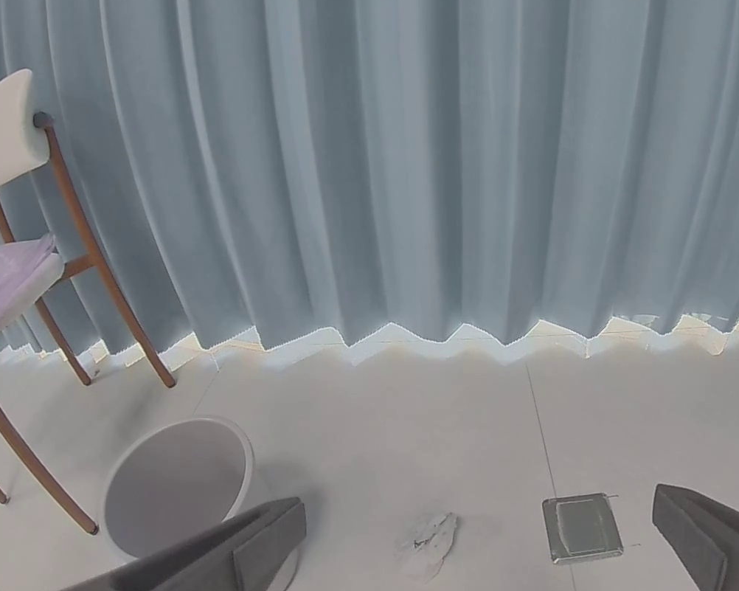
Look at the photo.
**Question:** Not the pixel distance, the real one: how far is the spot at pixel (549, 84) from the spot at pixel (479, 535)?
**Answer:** Roughly 77.2 centimeters.

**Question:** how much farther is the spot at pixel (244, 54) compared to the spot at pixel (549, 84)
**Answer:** Roughly 11.3 centimeters.

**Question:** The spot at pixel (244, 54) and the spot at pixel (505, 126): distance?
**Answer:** Roughly 51.2 centimeters.

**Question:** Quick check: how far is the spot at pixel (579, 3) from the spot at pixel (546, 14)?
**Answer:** Roughly 7.0 centimeters.

